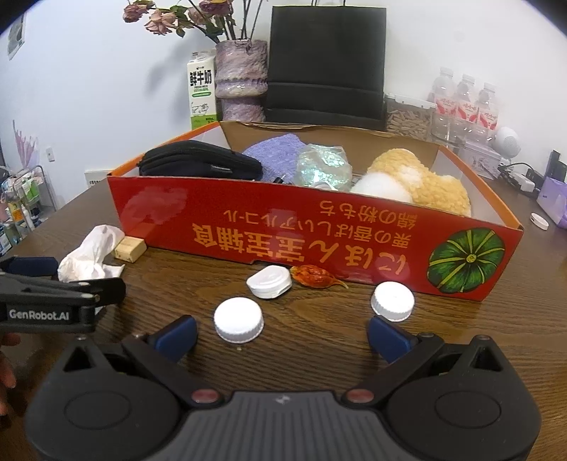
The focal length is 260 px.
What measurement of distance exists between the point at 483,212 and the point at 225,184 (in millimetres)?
212

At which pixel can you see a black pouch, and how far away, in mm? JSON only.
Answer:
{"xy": [198, 162], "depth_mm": 200}

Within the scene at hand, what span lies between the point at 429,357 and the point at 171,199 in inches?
7.23

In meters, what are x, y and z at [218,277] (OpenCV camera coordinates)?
(-0.050, 0.016, 0.195)

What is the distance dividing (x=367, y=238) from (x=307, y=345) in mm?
76

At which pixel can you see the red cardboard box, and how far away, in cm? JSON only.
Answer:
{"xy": [283, 230], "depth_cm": 17.3}

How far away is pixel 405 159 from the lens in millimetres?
197

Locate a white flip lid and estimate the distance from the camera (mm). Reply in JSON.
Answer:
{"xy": [270, 282], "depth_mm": 173}

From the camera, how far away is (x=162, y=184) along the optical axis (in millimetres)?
171

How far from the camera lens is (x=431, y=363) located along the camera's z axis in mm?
73

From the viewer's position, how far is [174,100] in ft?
2.253

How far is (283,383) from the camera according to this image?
0.433ft

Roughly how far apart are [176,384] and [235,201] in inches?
5.03

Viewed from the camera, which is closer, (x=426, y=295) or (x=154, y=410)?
(x=154, y=410)

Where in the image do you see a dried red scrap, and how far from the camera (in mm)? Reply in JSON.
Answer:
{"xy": [314, 276], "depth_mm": 180}

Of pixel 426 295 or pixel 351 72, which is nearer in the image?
pixel 426 295

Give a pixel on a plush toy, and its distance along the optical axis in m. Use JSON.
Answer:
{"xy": [408, 181], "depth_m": 0.189}

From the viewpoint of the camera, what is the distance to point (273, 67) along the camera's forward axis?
480mm

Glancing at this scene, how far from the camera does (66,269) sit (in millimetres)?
161

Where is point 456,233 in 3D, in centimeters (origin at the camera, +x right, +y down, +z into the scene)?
(10.9, -1.4, 14.1)

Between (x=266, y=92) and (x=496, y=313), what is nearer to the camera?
(x=496, y=313)

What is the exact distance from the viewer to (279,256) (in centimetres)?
19.0
